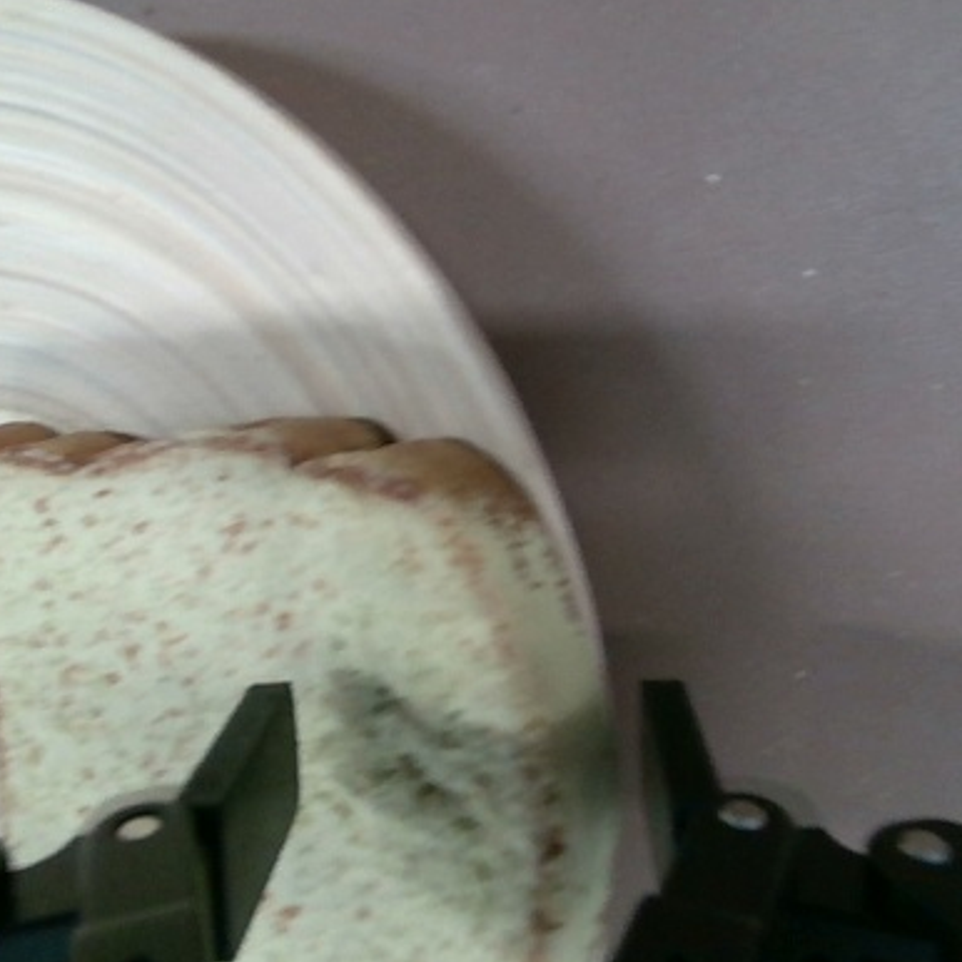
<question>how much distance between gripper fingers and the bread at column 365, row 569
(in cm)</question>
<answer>3.5</answer>
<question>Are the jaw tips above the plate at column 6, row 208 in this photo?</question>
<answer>no</answer>
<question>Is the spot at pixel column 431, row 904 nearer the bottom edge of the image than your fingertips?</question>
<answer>yes</answer>
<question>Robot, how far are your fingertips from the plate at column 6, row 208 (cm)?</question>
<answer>13.5</answer>
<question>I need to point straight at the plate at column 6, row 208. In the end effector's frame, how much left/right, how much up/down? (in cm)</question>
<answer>9.4 to the left, then 8.9 up</answer>
